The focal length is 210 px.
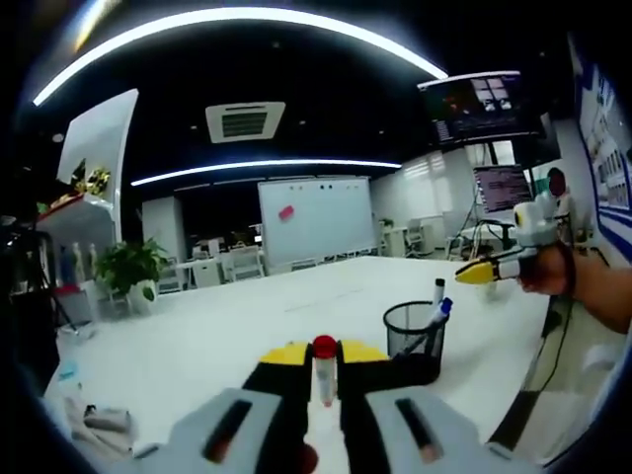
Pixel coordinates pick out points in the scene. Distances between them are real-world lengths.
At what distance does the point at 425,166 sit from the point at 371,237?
4387 mm

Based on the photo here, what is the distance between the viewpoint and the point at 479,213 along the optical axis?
3.14m

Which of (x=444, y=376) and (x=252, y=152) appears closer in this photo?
(x=444, y=376)

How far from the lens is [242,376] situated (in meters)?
0.28

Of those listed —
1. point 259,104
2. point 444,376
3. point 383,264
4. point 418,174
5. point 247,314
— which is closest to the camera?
point 444,376

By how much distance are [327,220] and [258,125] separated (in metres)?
1.88

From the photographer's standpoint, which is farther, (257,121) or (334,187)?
(257,121)

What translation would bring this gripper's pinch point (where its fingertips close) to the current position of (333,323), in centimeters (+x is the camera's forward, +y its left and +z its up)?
(34.2, -2.6, -14.7)

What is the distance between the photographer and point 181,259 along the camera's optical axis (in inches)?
185.93

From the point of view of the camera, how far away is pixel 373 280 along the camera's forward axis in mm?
778

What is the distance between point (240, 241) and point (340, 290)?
17.934 feet

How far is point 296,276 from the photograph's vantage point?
3.612 feet

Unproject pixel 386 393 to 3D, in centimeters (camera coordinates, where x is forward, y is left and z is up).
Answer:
(5.7, -2.3, -5.5)

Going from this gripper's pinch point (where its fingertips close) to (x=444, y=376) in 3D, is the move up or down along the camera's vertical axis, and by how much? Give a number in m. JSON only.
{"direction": "down", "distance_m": 0.137}

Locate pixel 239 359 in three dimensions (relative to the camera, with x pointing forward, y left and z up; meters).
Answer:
(0.329, 0.162, -0.231)

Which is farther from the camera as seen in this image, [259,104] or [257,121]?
[257,121]

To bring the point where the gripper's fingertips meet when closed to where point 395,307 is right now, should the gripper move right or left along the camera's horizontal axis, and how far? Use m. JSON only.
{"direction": "right", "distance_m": 0.106}

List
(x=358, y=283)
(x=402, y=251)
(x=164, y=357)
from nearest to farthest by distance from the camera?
(x=164, y=357), (x=358, y=283), (x=402, y=251)

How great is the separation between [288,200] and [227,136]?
6.290 ft

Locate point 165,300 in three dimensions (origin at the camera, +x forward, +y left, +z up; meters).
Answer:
(0.799, 0.807, -0.308)

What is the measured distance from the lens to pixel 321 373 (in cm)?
11.0

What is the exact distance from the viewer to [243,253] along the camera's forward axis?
132.41 inches

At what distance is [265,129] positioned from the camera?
8.435 ft

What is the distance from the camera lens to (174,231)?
4468mm

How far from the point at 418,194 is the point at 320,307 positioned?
5449 mm

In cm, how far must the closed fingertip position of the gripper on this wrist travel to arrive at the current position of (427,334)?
15.0

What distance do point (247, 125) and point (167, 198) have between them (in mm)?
3808
